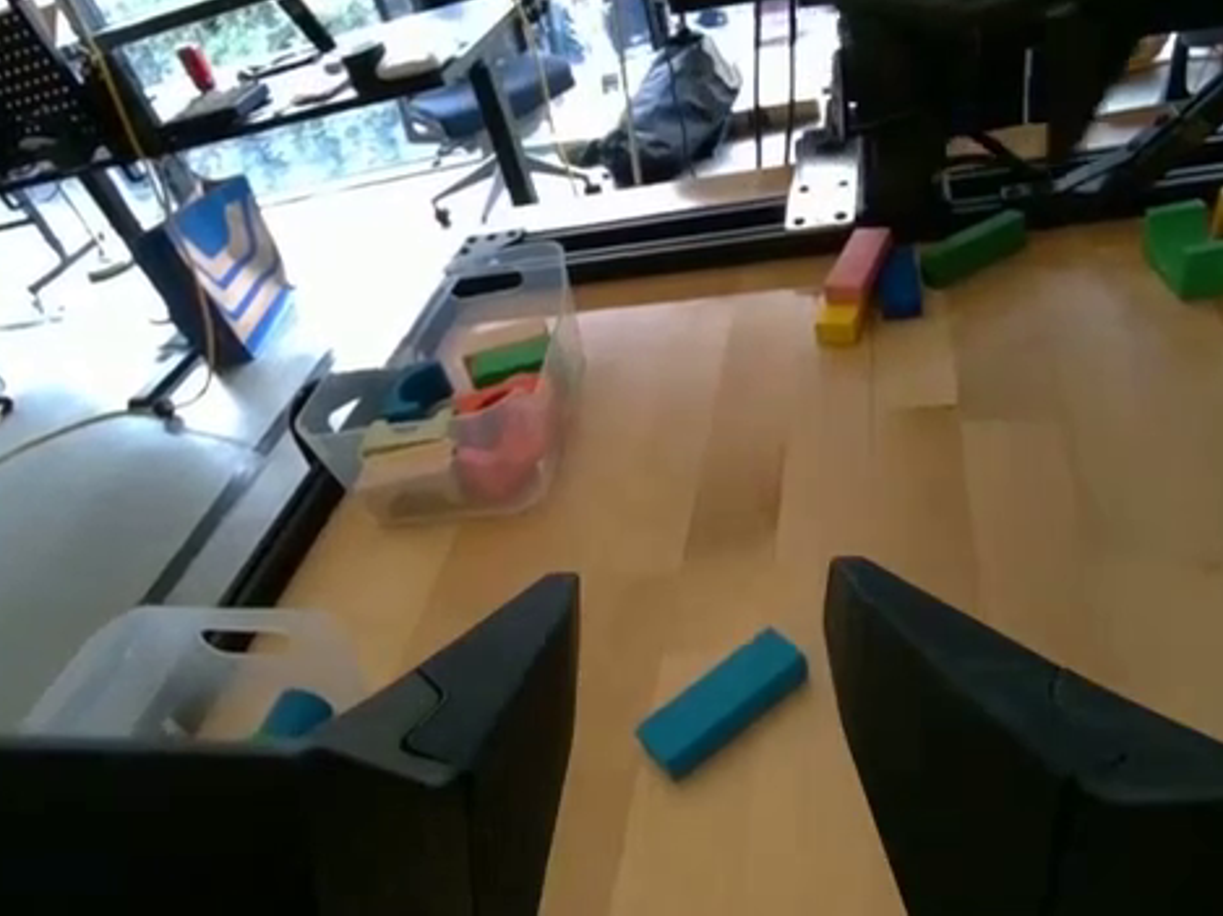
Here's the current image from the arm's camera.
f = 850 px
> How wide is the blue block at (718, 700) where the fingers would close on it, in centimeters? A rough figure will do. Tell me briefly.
About 3 cm across.
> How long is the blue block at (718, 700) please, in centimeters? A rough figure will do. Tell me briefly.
Probably 8 cm.
